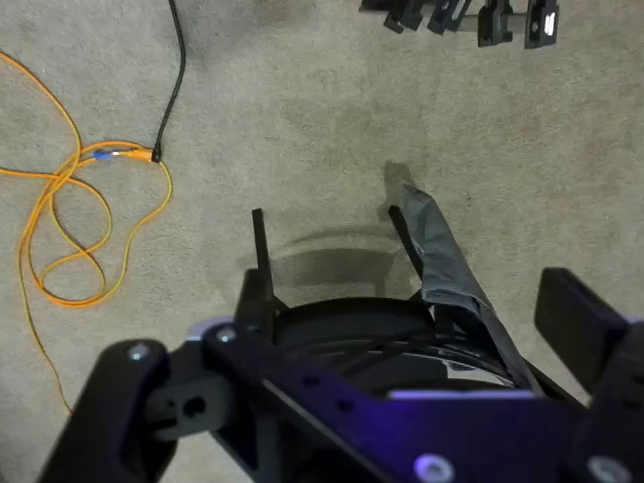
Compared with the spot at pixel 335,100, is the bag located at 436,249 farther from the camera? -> no
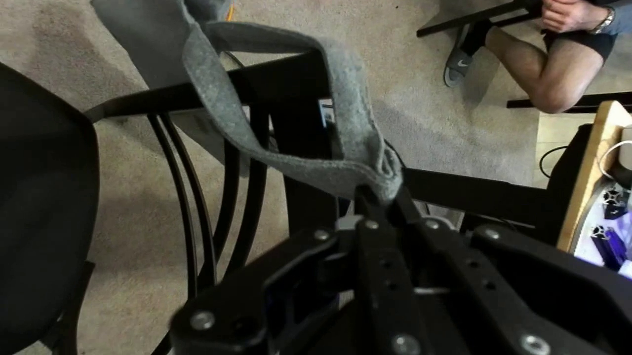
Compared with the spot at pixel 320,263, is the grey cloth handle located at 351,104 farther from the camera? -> yes
